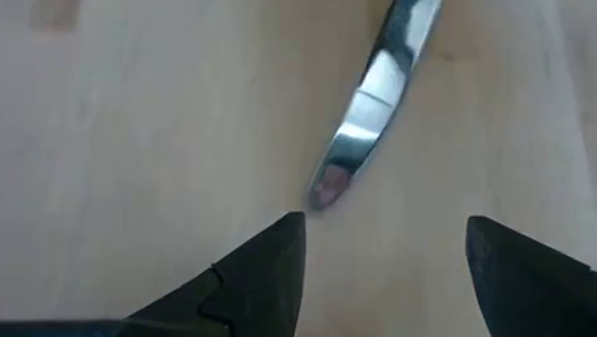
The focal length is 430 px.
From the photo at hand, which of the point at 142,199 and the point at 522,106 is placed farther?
the point at 522,106

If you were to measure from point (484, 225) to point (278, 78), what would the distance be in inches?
3.00

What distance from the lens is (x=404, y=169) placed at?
13.8cm

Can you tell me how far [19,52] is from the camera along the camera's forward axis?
0.401 ft

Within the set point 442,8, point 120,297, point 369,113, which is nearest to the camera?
point 120,297

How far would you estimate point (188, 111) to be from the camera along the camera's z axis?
12.8 cm

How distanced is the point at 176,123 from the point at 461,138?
0.093 metres

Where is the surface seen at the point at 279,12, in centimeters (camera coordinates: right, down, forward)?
(-0.6, -5.2, 14.3)

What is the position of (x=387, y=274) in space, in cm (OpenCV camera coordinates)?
(2.7, 3.2, 12.7)

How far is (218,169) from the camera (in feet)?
0.411

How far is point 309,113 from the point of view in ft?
0.446

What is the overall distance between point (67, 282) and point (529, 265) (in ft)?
0.339

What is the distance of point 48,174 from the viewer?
0.116 m

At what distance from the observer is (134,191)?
0.119 m

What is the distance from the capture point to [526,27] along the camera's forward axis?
0.168m

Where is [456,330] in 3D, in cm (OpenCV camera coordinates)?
(4.8, 4.9, 12.7)

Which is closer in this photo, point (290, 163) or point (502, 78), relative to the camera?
point (290, 163)

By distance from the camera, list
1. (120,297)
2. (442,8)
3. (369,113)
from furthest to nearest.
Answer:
(442,8) → (369,113) → (120,297)

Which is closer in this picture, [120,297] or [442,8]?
[120,297]

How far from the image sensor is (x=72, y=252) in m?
0.112

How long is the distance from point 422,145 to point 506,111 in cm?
4.0

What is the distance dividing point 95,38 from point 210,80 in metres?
0.033
